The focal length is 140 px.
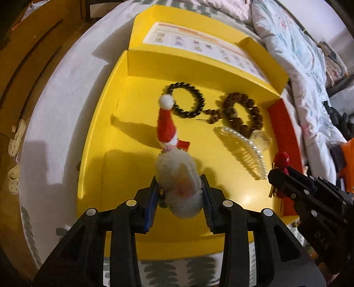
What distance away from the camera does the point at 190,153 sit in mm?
187

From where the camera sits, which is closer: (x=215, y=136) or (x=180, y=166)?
(x=180, y=166)

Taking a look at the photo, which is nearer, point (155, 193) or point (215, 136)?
point (155, 193)

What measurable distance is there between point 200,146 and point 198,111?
55mm

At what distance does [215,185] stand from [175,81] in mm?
185

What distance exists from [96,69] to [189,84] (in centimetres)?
17.0

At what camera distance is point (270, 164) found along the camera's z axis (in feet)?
0.723

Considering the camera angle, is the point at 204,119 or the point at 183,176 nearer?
the point at 183,176

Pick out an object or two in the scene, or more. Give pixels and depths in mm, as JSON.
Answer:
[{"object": "white fluffy bunny clip", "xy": [180, 187], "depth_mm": 93}, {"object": "open yellow box", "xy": [97, 154], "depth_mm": 132}]

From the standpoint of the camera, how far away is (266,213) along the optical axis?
6.2cm

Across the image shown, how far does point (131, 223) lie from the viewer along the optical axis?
0.065 meters

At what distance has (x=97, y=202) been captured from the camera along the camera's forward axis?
127 millimetres

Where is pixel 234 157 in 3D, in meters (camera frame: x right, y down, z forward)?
(0.089, 0.022, 0.201)

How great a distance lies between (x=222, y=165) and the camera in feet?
0.632

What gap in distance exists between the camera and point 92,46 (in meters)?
0.200

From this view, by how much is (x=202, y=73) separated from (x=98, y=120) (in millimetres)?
179

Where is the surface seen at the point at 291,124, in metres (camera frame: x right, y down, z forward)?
(0.239, -0.042, 0.212)

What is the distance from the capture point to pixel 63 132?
14.5 cm
